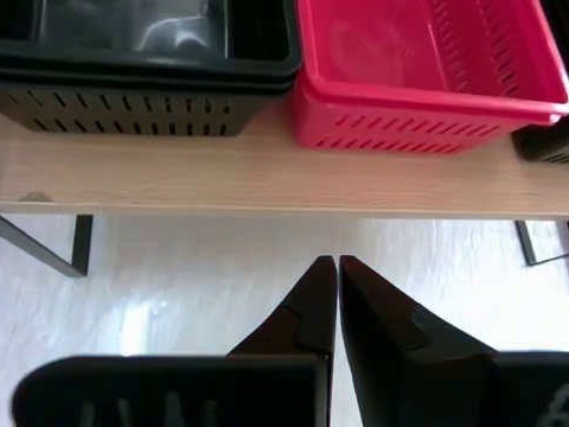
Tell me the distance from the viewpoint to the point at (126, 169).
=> 17.1 cm.
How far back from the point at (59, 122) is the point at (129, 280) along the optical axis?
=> 14.0 cm.
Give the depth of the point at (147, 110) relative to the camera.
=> 14.7 cm.
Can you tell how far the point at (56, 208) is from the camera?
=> 16.2 cm.
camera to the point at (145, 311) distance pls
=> 29.3 cm.
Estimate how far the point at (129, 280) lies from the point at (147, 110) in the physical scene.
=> 18.6 cm.
